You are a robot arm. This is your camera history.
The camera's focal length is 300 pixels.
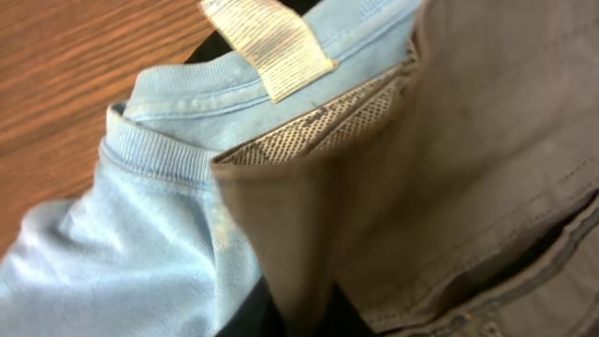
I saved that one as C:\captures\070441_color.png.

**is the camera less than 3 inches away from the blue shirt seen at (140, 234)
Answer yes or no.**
No.

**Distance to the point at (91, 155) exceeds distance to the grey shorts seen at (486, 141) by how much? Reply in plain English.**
Close to 1.4 inches.

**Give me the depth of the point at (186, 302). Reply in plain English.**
Looks like 5.1 inches.

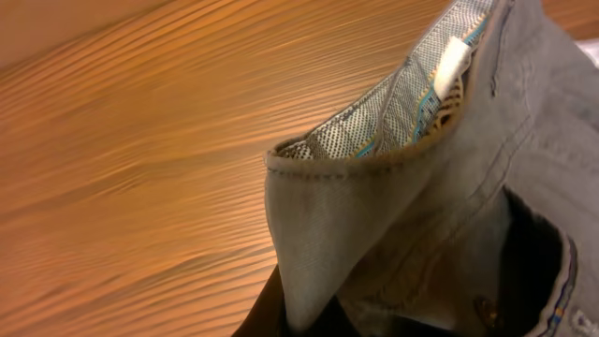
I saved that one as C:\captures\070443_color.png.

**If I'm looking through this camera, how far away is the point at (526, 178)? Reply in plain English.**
I'd estimate 7.7 inches.

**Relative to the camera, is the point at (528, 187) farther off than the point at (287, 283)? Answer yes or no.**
Yes.

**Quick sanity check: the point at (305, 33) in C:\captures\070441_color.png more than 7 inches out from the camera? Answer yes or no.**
No.

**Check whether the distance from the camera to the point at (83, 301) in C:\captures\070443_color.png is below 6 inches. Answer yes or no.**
No.

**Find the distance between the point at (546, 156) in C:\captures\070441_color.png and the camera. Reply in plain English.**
Around 4.5 inches.

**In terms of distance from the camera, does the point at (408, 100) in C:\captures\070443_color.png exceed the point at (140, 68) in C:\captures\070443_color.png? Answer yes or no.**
No.

